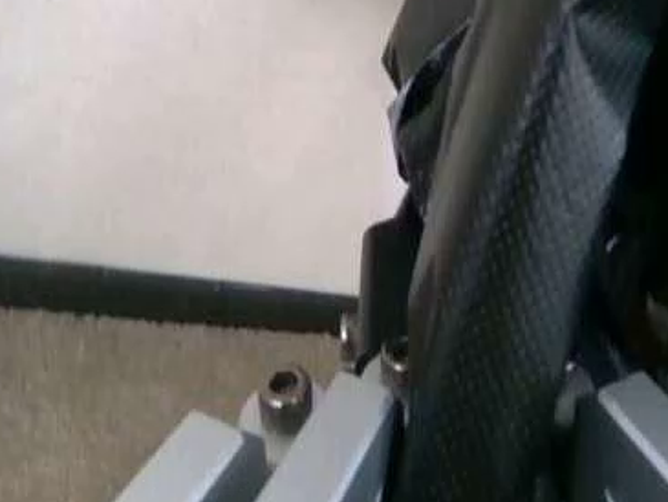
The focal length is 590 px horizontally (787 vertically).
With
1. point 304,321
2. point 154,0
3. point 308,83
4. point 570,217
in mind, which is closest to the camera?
point 570,217

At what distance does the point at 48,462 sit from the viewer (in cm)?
51.9

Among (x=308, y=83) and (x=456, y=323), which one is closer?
(x=456, y=323)

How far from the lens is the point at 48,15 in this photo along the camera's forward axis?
15.83 inches

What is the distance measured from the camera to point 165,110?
47.3 cm

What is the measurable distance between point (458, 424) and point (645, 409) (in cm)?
2.7

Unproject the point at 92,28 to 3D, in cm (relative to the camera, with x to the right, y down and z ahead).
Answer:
(-16.5, -11.5, 41.5)

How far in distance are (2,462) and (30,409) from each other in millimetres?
39

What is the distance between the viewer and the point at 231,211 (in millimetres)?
564

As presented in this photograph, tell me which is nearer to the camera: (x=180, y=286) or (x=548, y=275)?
(x=548, y=275)

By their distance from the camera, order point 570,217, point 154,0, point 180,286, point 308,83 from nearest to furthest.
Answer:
point 570,217
point 154,0
point 308,83
point 180,286

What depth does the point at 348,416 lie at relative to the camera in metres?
0.084

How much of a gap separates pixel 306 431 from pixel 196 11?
38.2 centimetres

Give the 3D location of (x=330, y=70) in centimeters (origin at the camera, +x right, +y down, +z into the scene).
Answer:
(-0.2, -11.1, 48.1)

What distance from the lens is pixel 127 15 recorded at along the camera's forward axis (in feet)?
1.357

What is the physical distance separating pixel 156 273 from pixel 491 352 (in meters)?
0.556

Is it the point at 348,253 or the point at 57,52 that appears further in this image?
the point at 348,253

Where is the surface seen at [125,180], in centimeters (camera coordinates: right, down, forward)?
(-17.3, -4.5, 51.0)

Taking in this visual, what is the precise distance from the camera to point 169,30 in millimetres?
427

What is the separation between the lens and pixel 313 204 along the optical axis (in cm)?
58.6

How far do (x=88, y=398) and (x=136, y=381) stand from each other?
0.044 meters

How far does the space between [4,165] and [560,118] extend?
49.3 cm

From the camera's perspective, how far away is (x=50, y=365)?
55.6cm
